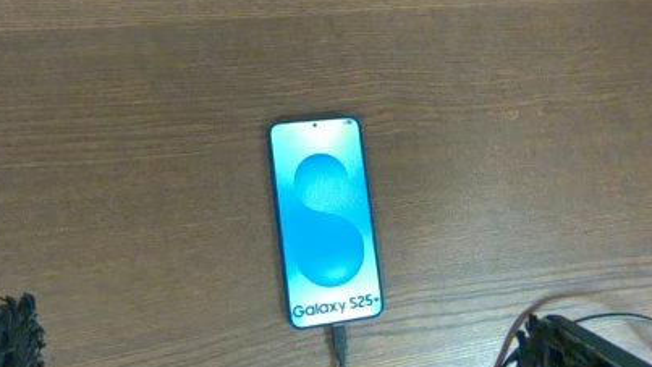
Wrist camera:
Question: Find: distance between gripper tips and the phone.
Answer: 0.31 metres

